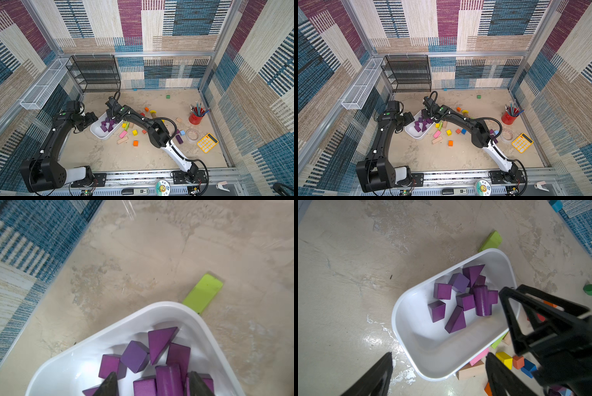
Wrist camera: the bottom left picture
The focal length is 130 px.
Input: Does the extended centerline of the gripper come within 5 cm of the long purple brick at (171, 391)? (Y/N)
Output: N
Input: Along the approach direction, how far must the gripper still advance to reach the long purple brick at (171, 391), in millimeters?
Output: 33 mm
